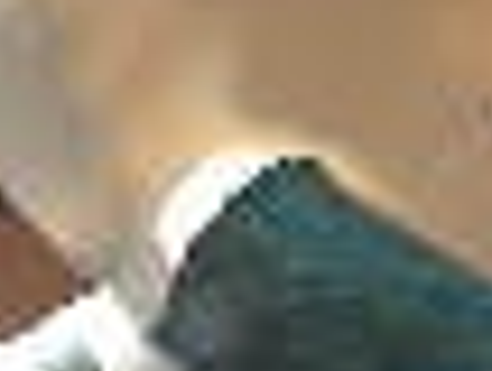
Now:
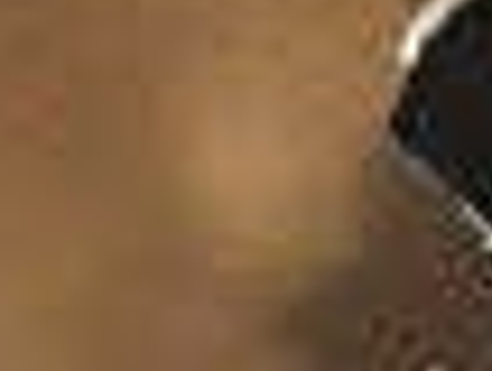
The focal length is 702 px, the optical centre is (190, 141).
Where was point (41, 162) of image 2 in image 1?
out of view
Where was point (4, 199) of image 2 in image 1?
out of view
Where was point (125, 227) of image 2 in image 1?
out of view
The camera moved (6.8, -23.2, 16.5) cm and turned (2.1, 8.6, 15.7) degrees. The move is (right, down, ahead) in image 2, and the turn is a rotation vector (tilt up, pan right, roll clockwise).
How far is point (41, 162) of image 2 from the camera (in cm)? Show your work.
Match in image 1: out of view, so can't triangulate
Depth by eye ≈ 9.4 cm
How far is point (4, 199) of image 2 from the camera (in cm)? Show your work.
Match in image 1: out of view, so can't triangulate
Depth by eye ≈ 10.1 cm
